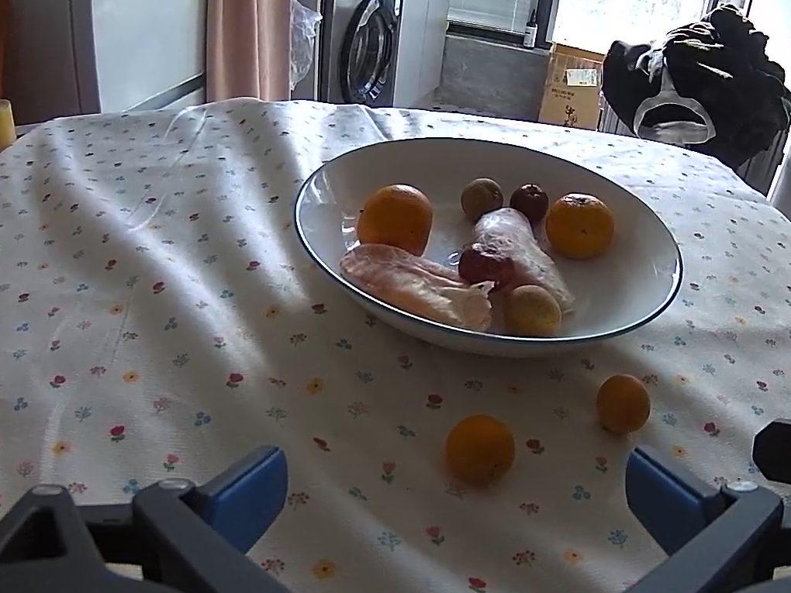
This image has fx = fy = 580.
Q1. Does the small orange at <578, 220> stretch wider than 1.9cm? Return a boolean.
A1. true

Q2. Which of the two, the small orange at <578, 220> or the flowered cloth at <113, 315>, is further from the camera?
A2. Looks like the small orange.

Q3. Which object, the white plate at <626, 287> or the dark reddish-brown fruit at <531, 199>, has more distance to the camera?
A3. The dark reddish-brown fruit is more distant.

Q4. Estimate the real-world distance between the flowered cloth at <113, 315> and the small orange at <578, 220>. (Unit: centimeters)
A4. Roughly 25.8cm in a straight line.

